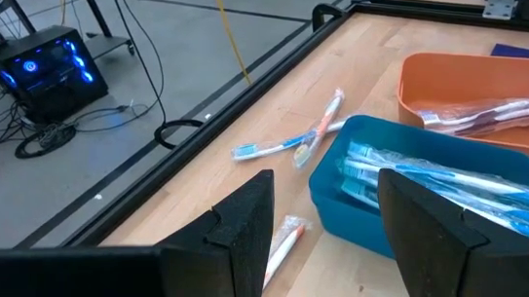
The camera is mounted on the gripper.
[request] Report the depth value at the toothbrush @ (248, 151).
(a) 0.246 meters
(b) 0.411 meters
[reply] (b)
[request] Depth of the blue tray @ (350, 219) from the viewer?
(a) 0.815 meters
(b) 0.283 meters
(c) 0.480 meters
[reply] (b)
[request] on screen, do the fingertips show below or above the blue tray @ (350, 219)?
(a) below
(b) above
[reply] (b)
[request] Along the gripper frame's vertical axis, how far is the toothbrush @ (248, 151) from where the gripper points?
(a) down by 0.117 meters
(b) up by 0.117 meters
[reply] (a)
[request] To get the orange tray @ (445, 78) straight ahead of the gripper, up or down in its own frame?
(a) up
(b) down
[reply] (b)
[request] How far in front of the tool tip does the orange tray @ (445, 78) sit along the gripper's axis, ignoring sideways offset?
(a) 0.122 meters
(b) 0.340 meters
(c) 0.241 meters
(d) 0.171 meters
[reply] (b)
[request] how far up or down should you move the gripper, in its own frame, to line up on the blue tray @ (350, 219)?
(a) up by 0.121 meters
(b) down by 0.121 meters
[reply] (b)
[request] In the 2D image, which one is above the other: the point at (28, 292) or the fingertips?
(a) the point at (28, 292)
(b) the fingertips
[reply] (b)
